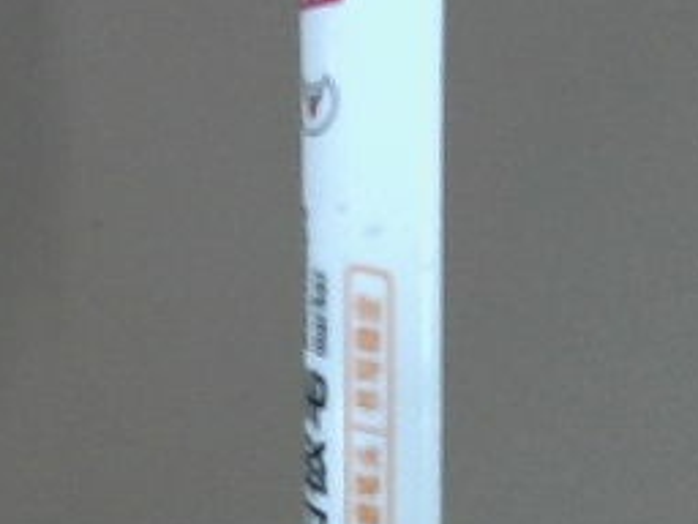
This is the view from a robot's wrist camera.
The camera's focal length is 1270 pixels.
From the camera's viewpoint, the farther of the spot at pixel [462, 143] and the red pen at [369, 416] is the spot at pixel [462, 143].
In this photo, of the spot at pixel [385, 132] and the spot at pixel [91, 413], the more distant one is the spot at pixel [91, 413].
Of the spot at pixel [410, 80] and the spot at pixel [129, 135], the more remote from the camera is the spot at pixel [129, 135].
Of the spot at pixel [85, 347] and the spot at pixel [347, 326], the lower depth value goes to the spot at pixel [347, 326].
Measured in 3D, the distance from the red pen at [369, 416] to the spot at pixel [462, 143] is 149 mm.
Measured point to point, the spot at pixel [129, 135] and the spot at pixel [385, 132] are 143 mm apart.
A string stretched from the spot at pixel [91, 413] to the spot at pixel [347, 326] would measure 146 mm.
